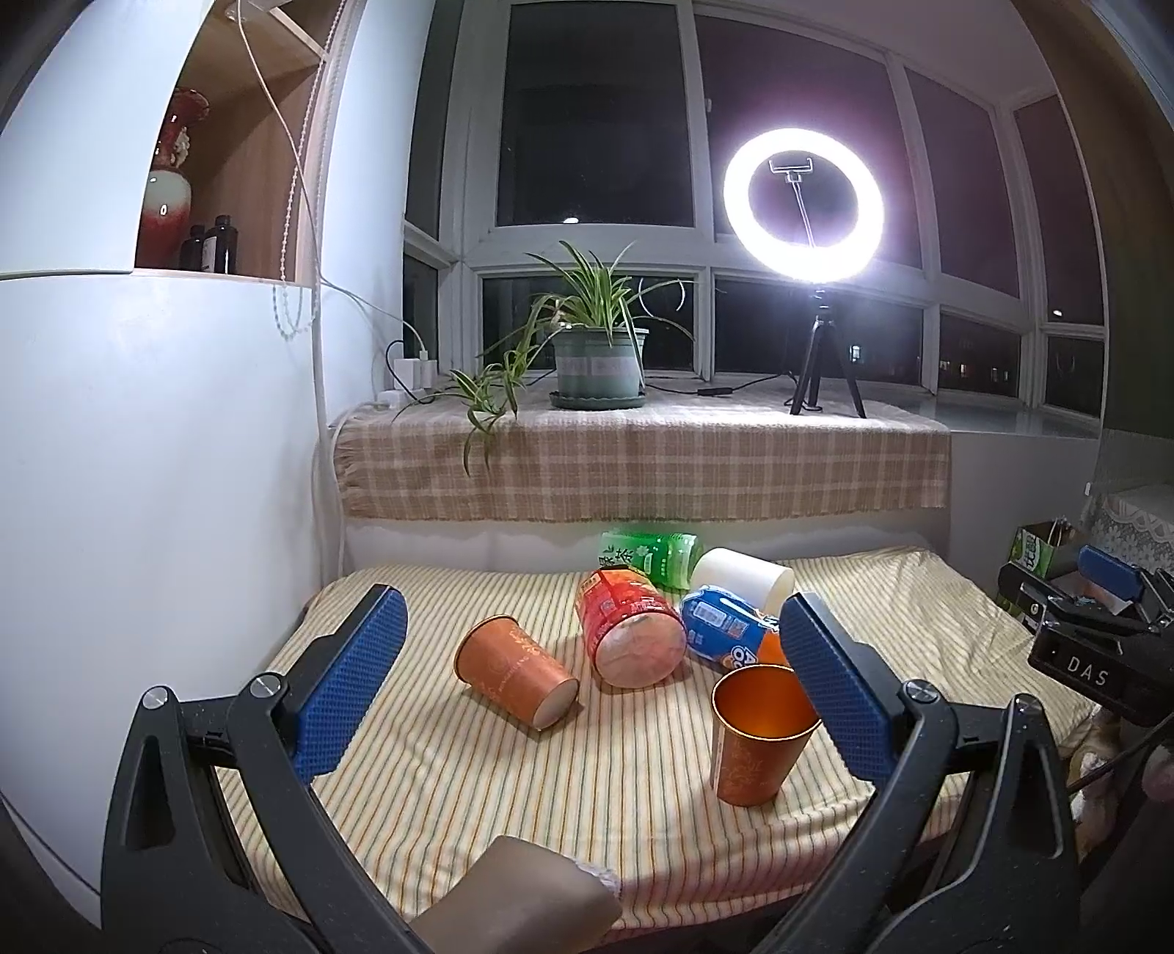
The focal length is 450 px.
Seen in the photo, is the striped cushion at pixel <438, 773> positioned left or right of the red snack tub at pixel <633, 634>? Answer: left
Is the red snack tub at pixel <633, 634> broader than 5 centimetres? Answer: yep
